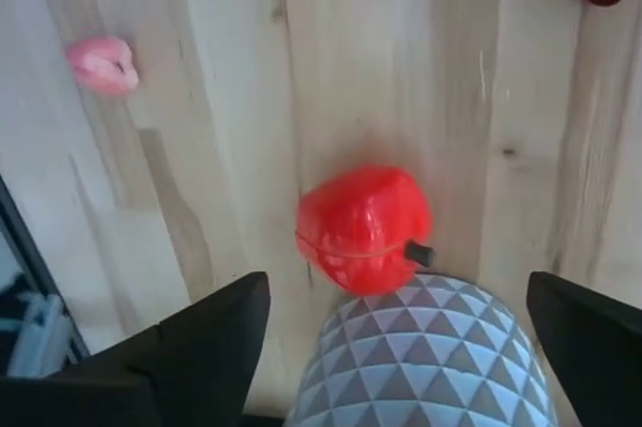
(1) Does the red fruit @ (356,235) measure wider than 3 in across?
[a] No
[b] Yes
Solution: [a] No
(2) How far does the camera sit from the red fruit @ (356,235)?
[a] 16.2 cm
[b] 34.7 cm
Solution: [a] 16.2 cm
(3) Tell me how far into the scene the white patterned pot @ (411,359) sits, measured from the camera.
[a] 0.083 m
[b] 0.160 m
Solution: [b] 0.160 m
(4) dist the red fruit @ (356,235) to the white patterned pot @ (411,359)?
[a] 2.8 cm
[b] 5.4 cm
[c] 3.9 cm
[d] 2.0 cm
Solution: [b] 5.4 cm
